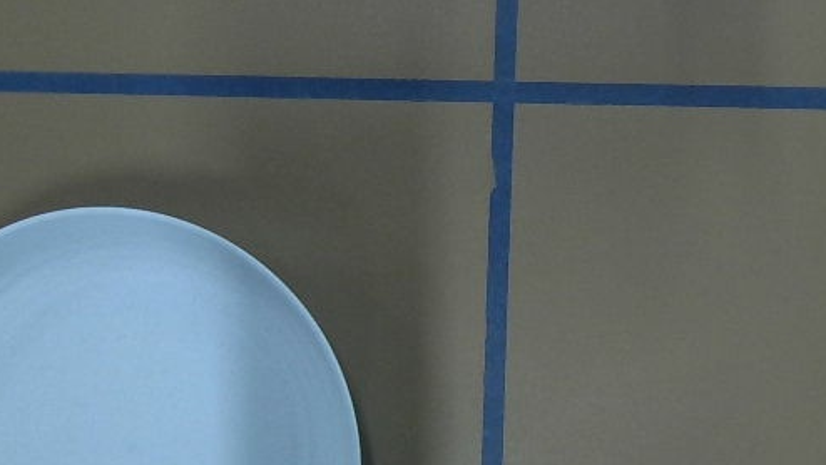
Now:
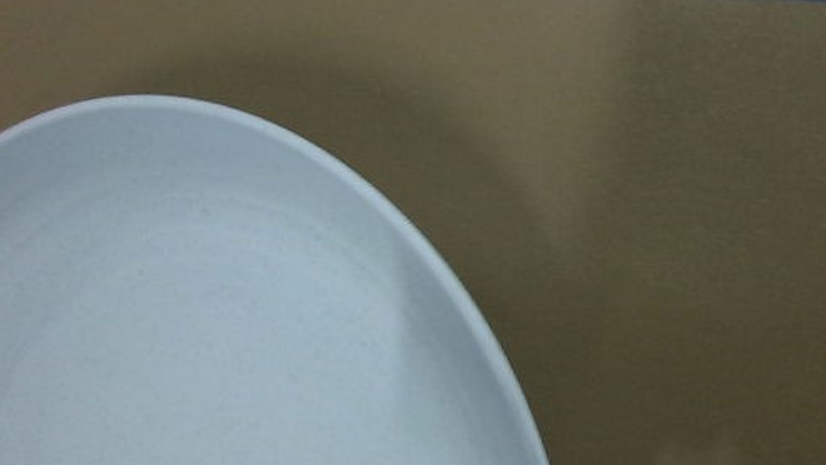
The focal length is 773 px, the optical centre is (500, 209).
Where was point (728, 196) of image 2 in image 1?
[291, 205]
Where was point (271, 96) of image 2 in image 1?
[27, 167]
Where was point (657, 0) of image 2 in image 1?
[245, 103]
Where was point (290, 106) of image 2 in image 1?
[39, 173]
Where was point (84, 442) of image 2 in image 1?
out of view
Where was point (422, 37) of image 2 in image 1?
[116, 128]
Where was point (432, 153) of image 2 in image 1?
[129, 194]
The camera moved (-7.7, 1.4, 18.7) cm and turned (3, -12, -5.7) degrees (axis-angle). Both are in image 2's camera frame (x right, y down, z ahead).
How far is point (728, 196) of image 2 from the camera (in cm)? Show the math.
Match in image 1: (291, 205)
Lens distortion: small
With the camera's turn undone = (291, 205) rotated by (-3, 12, 5.7) degrees = (457, 233)
Disparity in x = 457 − 728 = -271 px
Pixels from centre = 457 − 500 = -43 px
Depth = (focal length × move right − pixels from centre × move ahead) ÷ disparity = (773 × (-7.7) − (-43) × 18.7) ÷ (-271) = (-5952.1 − (-804.1)) ÷ (-271) = -5148 ÷ (-271) = 19.0 cm
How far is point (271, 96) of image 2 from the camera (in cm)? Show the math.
Match in image 1: (27, 167)
Lens distortion: small
With the camera's turn undone = (27, 167) rotated by (-3, 12, 5.7) degrees = (231, 175)
Disparity in y = 175 − 96 = 79 px
Pixels from centre = 175 − 209 = -34 px
Depth = (focal length × move down − pixels from centre × move ahead) ÷ disparity = (773 × 1.4 − (-34) × 18.7) ÷ 79 = (1082.2 − (-635.8)) ÷ 79 = 1718 ÷ 79 = 21.7 cm
